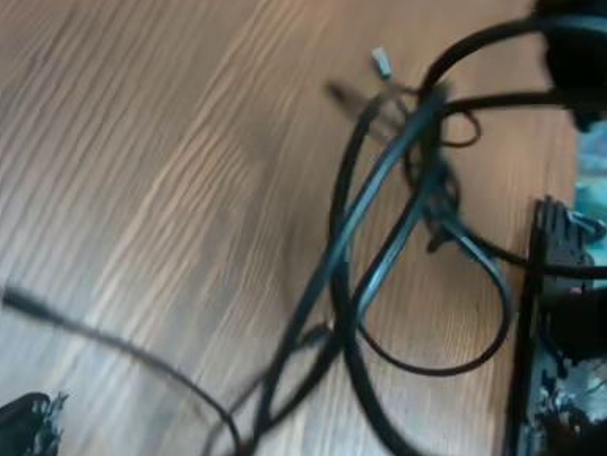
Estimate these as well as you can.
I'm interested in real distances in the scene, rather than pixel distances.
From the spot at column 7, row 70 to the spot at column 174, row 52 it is 128 millimetres.
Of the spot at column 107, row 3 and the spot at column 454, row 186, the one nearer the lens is the spot at column 107, row 3.
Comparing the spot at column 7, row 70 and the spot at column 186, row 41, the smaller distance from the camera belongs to the spot at column 7, row 70.
